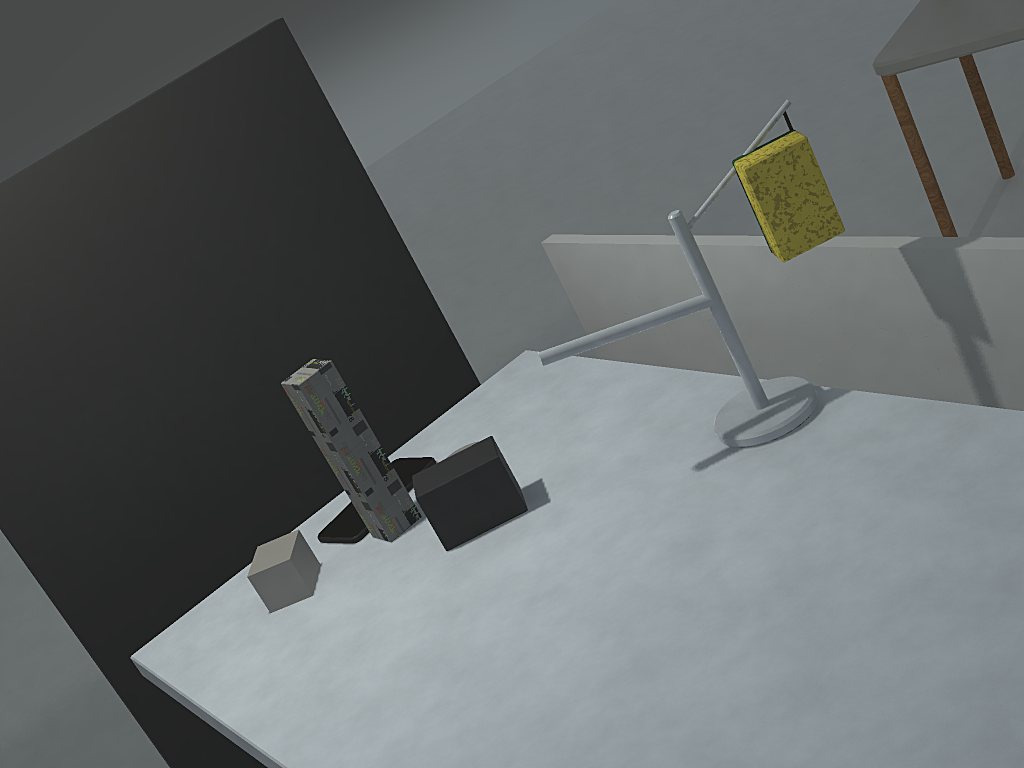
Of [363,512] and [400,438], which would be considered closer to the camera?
[363,512]

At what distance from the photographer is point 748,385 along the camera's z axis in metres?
1.458

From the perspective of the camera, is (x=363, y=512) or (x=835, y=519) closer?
(x=835, y=519)

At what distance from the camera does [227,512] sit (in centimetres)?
193.2

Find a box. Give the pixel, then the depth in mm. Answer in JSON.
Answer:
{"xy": [351, 449], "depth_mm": 1585}

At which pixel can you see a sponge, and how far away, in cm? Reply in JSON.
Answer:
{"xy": [788, 195], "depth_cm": 136.7}

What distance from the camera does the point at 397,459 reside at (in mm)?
1786

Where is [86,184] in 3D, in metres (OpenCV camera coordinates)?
(-0.506, -0.237, 1.798)

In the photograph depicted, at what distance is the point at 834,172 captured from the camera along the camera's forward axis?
151.93 inches

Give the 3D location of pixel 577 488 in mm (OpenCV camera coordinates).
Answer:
(66, 106, 1532)

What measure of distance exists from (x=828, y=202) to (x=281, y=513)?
904 mm

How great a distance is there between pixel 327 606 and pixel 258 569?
0.294ft

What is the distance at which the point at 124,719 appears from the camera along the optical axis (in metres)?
3.041

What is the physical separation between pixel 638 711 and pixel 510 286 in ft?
10.258

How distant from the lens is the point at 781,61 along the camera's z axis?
494.4cm

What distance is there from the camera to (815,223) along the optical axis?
137.9cm

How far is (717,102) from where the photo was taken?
4874 millimetres

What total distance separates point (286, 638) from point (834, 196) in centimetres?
251.2

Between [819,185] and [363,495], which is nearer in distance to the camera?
[819,185]
